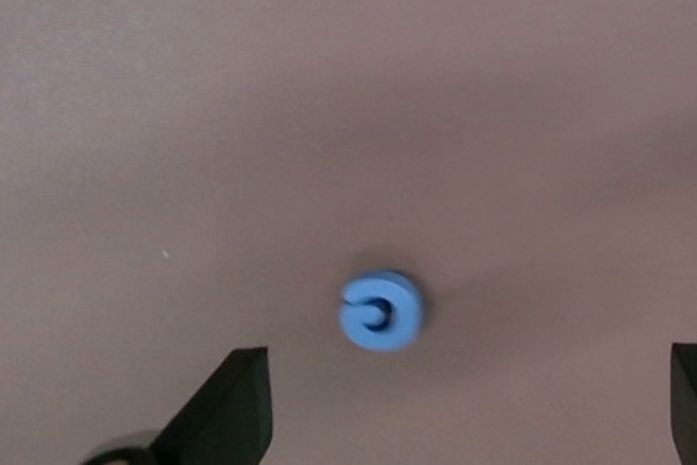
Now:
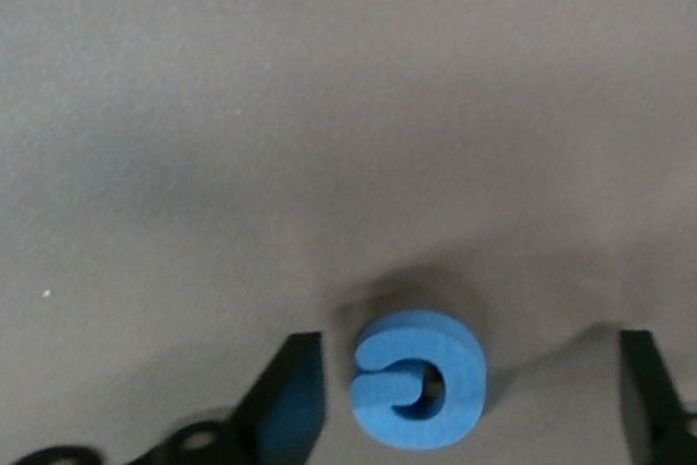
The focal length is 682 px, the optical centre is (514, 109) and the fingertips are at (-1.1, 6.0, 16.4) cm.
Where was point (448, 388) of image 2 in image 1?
[399, 316]
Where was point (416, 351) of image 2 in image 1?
[382, 294]
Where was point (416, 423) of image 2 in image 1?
[381, 335]
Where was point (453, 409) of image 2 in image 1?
[402, 328]
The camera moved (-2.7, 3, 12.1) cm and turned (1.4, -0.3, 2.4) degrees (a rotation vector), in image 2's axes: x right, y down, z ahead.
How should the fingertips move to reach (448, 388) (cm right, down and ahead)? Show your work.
Same point in image 1: (399, 316)
Lens distortion: small
With the camera's turn undone = (399, 316) rotated by (-1.4, 0.3, -2.4) degrees = (411, 339)
Parallax in y = 339 − 388 = -49 px
Pixels from centre = 339 − 109 = 230 px
Depth = (focal length × move down − pixels from centre × move ahead) ÷ parallax = (682 × 3 − 230 × 12.1) ÷ (-49) = (2046 − 2783) ÷ (-49) = -737 ÷ (-49) = 15.0 cm
Right of the camera = (x − centre x) × depth ÷ focal length = (448 − 514) × 15.0 ÷ 682 = -1.5 cm
Down from the camera = (y − centre y) × depth ÷ focal length = (388 − 109) × 15.0 ÷ 682 = 6.1 cm
Offset = (right, down, depth) − fingertips = (-1.5, 6.1, 15.0) − (-1.1, 6.0, 16.4) = (-0.4, 0.1, -1.4) cm
If I closed now, would that point be between the fingertips? yes
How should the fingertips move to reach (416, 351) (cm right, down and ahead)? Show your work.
Same point in image 1: (382, 294)
Lens distortion: small, but the point shifts too little to triangulate reliably
Estimated depth ≈ 15.3 cm
Right of the camera = (x − centre x) × depth ÷ focal length = (416 − 514) × 15.3 ÷ 682 = -2.2 cm
Down from the camera = (y − centre y) × depth ÷ focal length = (351 − 109) × 15.3 ÷ 682 = 5.4 cm
Offset = (right, down, depth) − fingertips = (-2.2, 5.4, 15.3) − (-1.1, 6.0, 16.4) = (-1.1, -0.6, -1.1) cm
If I closed now, would that point be between the fingertips? yes
